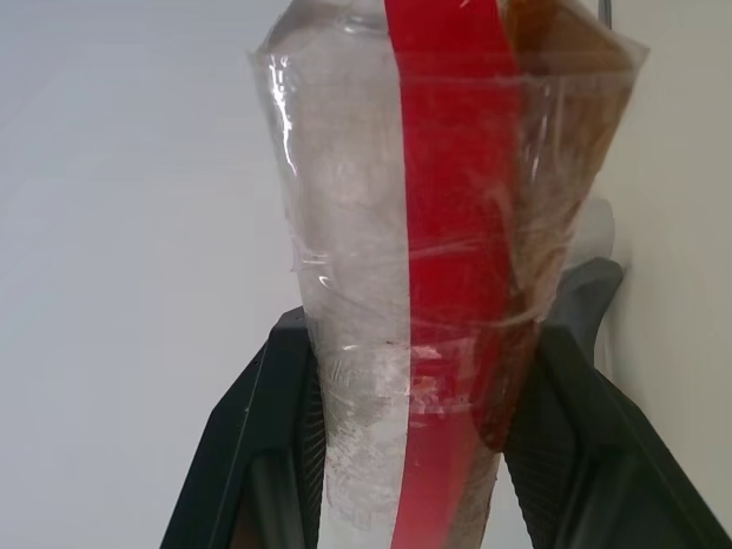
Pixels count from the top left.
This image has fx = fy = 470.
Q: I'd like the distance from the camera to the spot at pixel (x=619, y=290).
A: Around 45 cm.
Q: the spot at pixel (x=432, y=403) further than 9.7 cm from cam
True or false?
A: False.
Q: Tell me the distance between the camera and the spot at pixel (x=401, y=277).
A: Around 6 cm.
